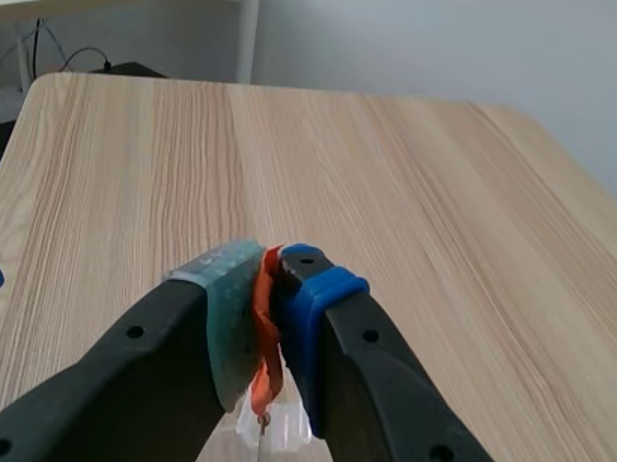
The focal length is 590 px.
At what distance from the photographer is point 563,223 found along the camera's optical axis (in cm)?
56.7

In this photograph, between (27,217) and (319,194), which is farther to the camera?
(319,194)

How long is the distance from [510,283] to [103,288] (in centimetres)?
31.4

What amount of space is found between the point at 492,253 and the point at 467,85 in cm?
60.3

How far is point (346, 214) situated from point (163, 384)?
0.44m

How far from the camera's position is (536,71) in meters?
0.95

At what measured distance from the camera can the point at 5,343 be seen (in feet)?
1.16

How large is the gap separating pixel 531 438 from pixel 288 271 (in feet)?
0.99

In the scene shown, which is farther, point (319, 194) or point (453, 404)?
point (319, 194)

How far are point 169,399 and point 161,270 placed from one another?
0.35m

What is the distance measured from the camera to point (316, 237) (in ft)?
1.59

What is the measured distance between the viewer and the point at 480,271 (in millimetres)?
483

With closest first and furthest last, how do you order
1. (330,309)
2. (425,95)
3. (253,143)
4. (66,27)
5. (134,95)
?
(330,309) < (253,143) < (134,95) < (425,95) < (66,27)

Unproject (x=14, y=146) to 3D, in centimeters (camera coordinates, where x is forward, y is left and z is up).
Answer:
(52.7, 25.9, 7.4)

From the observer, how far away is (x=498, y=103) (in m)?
1.01

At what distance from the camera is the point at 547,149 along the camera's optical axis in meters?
0.70

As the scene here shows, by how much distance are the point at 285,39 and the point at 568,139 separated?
1.963 ft

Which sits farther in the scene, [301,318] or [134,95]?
[134,95]

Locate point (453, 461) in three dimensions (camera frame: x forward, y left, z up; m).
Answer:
(0.063, -0.016, -0.025)

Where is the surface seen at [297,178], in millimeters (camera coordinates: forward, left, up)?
(556, 10, 49)

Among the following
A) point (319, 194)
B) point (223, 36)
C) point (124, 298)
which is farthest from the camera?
point (223, 36)

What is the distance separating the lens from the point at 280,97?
695 mm

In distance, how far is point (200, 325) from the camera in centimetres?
10.0
